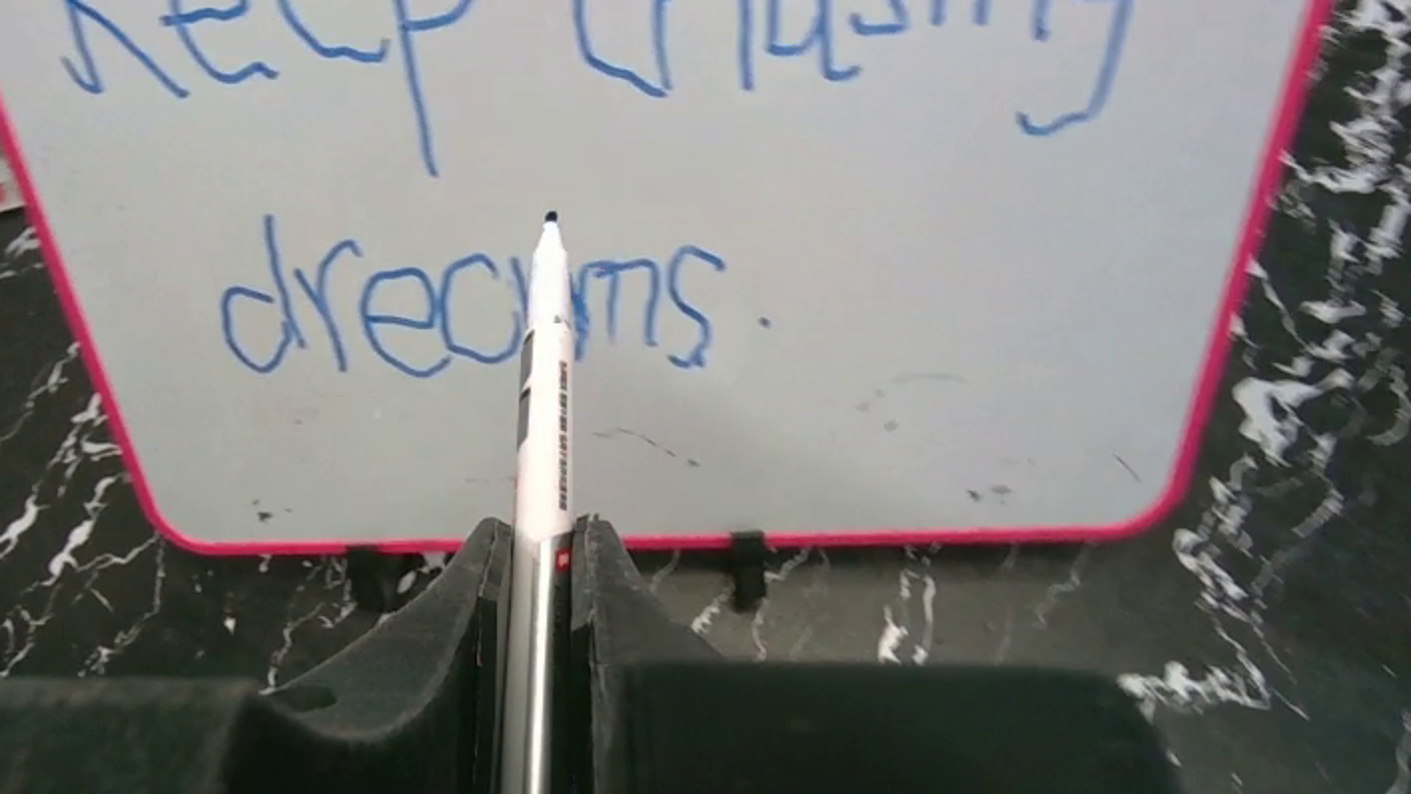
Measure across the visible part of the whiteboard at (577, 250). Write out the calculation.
Actual size ≈ 41.3 cm
Edge pixels: (48, 250), (1252, 250)
Size in the image = 1252 − 48 = 1204 px
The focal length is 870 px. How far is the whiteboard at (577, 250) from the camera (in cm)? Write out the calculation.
Distance = focal length × actual size / size in the image = 870 × 41.3 / 1204 = 29.8 cm
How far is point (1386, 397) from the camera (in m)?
0.369
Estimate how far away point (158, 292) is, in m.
0.320
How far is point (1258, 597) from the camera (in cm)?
34.3
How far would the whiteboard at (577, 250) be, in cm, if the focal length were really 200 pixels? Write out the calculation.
Distance = focal length × actual size / size in the image = 200 × 41.3 / 1204 = 6.9 cm
